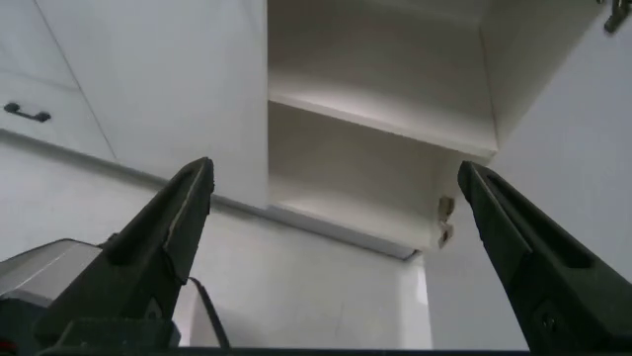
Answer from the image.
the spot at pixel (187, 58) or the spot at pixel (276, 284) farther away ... spot at pixel (276, 284)
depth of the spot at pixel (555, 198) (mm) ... 353
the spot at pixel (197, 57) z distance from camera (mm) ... 506
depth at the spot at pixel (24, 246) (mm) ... 737
